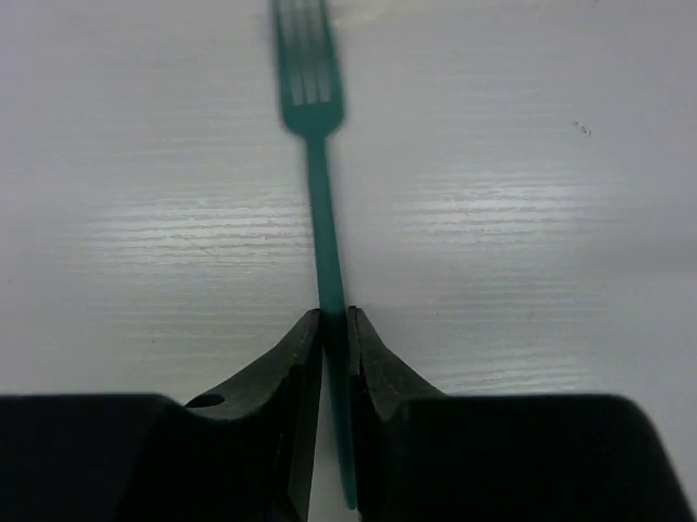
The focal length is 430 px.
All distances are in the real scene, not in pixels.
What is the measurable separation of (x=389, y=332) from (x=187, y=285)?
0.234ft

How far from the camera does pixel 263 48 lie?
0.479 ft

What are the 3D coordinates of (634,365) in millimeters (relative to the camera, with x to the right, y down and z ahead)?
(98, 35, 147)

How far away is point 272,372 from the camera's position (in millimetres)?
91

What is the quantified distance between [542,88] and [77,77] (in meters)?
0.16

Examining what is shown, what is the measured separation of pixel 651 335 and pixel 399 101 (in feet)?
0.39

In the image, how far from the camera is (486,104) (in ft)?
0.48

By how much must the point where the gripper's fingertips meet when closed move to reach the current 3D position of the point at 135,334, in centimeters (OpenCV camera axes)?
(-7.0, 0.5, 0.0)

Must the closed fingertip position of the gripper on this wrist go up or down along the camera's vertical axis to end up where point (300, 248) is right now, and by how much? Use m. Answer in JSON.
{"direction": "up", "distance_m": 0.025}

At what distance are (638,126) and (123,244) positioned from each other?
0.18 m

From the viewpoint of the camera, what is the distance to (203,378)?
5.87 inches

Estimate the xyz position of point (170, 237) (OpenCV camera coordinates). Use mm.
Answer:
(-62, -9, 148)

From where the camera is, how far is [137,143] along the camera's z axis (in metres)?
0.15

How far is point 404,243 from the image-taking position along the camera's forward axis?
5.79 inches

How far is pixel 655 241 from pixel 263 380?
139 mm

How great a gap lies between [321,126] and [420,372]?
9.1 cm

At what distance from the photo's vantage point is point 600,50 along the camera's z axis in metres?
0.14

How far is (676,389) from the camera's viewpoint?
0.15 meters

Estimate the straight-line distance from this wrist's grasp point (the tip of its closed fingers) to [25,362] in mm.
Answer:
111

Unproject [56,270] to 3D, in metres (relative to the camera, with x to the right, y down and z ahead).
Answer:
(-0.103, 0.002, 0.149)

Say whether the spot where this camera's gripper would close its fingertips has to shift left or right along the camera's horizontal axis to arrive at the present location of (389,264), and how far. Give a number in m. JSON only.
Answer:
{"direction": "right", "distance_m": 0.018}

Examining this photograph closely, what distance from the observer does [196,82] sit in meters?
0.15
